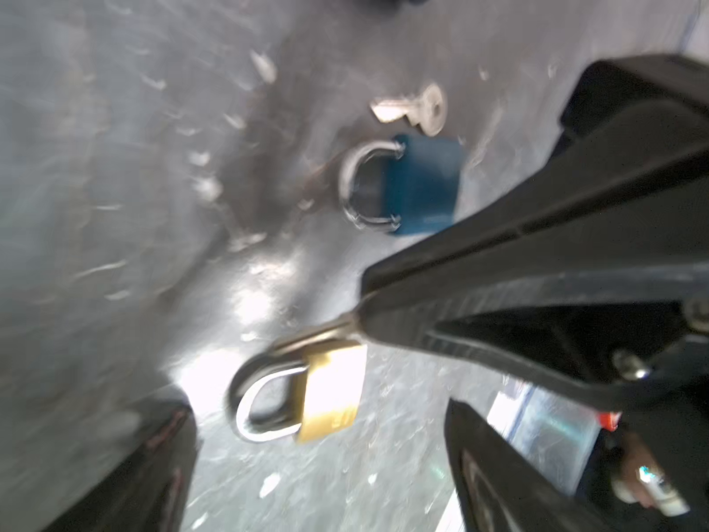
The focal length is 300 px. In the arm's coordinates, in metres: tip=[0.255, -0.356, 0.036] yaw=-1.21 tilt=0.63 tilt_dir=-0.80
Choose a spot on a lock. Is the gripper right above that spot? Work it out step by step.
Lock: pixel (325, 368)
Going straight down, the gripper lands at: (283, 379)
Offset right in the image ~ 0.013 m
Offset up in the image ~ 0.004 m
Image right, in the arm's axes = (cos(yaw), sin(yaw)) = (cos(-1.21), sin(-1.21)) = (0.353, -0.936)
Image up, in the arm's axes = (-sin(yaw), cos(yaw)) = (0.936, 0.353)
Move = offset right * image right + offset up * image up = 0.013 * (0.353, -0.936) + 0.004 * (0.936, 0.353) = (0.008, -0.011) m
Target = tip + move = (0.255, -0.356) + (0.008, -0.011) = (0.263, -0.367) m
Distance to move = sqrt(0.008**2 + (-0.011)**2) = 0.014 m
Lined up (within 0.02 m)? 0.014 < 0.02, so yes
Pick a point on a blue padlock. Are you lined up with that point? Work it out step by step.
Blue padlock: pixel (426, 161)
Going straight down, the gripper lands at: (283, 379)
Offset right in the image ~ 0.056 m
Offset up in the image ~ 0.076 m
Image right, in the arm's axes = (cos(yaw), sin(yaw)) = (cos(-1.21), sin(-1.21)) = (0.353, -0.936)
Image up, in the arm's axes = (-sin(yaw), cos(yaw)) = (0.936, 0.353)
Move = offset right * image right + offset up * image up = 0.056 * (0.353, -0.936) + 0.076 * (0.936, 0.353) = (0.091, -0.026) m
Target = tip + move = (0.255, -0.356) + (0.091, -0.026) = (0.346, -0.382) m
Distance to move = sqrt(0.091**2 + (-0.026)**2) = 0.095 m
Lined up (within 0.02 m)? 0.095 >= 0.02, so no
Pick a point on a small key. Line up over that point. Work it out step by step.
Small key: pixel (426, 107)
Going straight down, the gripper lands at: (283, 379)
Offset right in the image ~ 0.069 m
Offset up in the image ~ 0.098 m
Image right, in the arm's axes = (cos(yaw), sin(yaw)) = (cos(-1.21), sin(-1.21)) = (0.353, -0.936)
Image up, in the arm's axes = (-sin(yaw), cos(yaw)) = (0.936, 0.353)
Move = offset right * image right + offset up * image up = 0.069 * (0.353, -0.936) + 0.098 * (0.936, 0.353) = (0.116, -0.030) m
Target = tip + move = (0.255, -0.356) + (0.116, -0.030) = (0.371, -0.386) m
Distance to move = sqrt(0.116**2 + (-0.030)**2) = 0.120 m
Lined up already (within 0.02 m)? 0.120 >= 0.02, so no
